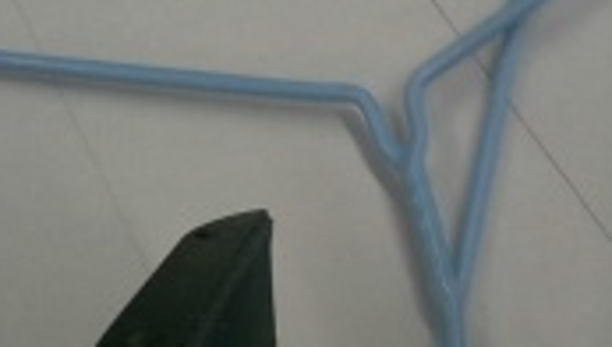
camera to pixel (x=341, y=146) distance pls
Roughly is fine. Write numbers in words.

eighteen centimetres

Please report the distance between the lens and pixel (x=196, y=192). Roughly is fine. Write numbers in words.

eighteen centimetres

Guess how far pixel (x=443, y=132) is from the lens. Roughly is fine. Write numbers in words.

eighteen centimetres

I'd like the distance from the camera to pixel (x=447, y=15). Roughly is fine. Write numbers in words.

nineteen centimetres

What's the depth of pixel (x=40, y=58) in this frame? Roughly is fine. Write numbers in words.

twenty centimetres

